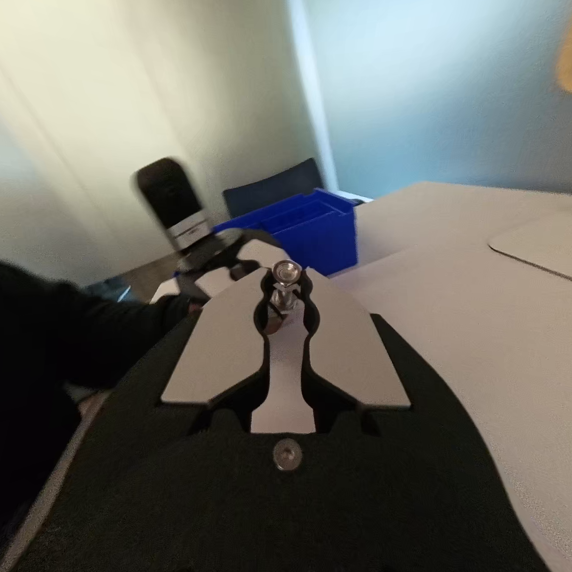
Q: how far away is the spot at pixel (382, 112) from the camera in this shot
Use inches.
A: 28.9 inches
Q: Distance of the spot at pixel (423, 502) from the lens? Use inches.
A: 1.7 inches
Q: What distance is the blue bin located at (309, 232) from the camera at? Use inches.
A: 13.5 inches
Q: So which is further, the spot at pixel (230, 3) or the spot at pixel (403, 101)?
A: the spot at pixel (230, 3)
Q: Depth comparison between the dark chair located at (272, 185) and the spot at pixel (473, 87): which is farther?
A: the dark chair located at (272, 185)
Q: Could you estimate how far the spot at pixel (310, 474) is from the camera? Use inches.
A: 1.8 inches
Q: Give me the depth of the spot at pixel (248, 327). Use inches.
A: 3.3 inches
